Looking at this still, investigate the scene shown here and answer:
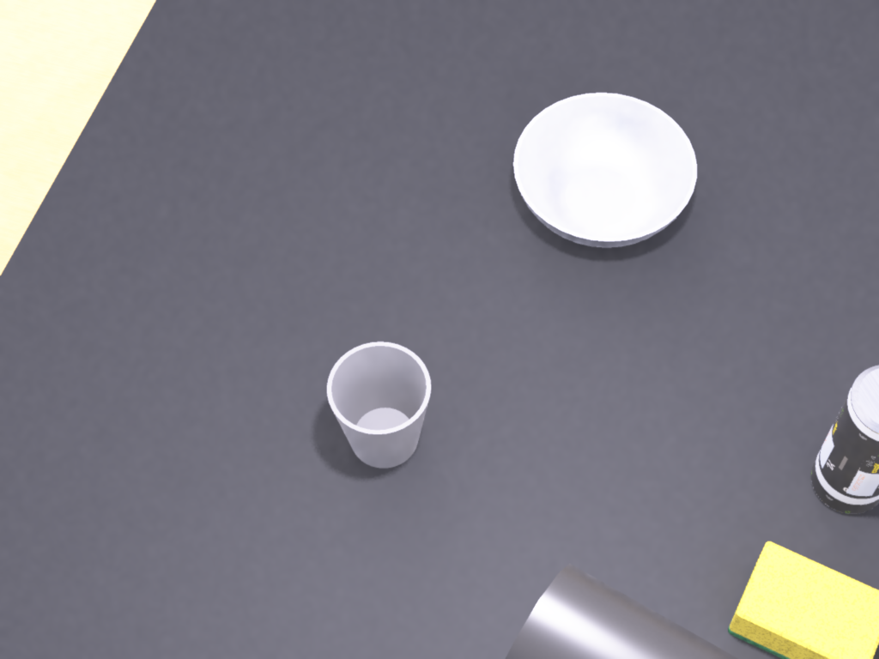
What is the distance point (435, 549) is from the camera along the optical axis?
1030 millimetres

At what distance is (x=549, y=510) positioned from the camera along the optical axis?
1.044 m

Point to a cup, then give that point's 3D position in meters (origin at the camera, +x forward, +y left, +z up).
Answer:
(380, 402), at (1.076, 0.043, -0.054)

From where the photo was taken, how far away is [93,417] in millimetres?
1086

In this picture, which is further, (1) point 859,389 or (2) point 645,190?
(2) point 645,190

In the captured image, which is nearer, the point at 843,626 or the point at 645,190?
the point at 843,626

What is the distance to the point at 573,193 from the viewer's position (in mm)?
1175

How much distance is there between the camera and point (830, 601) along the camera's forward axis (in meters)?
0.965

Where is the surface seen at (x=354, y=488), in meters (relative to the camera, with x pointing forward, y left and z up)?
(1.054, 0.061, -0.115)

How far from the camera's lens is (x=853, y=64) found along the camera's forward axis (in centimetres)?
124.2

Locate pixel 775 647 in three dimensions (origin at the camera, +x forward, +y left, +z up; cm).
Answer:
(97.6, -22.5, -21.3)

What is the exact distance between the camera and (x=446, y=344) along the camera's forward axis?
1.113 m

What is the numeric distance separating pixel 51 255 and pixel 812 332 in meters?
0.599

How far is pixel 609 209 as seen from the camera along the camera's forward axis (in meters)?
1.167

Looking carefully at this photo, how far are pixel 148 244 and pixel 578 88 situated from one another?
383 millimetres

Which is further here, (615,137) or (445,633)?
(615,137)

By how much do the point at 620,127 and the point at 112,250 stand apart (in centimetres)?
42.1

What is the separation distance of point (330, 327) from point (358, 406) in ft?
0.276
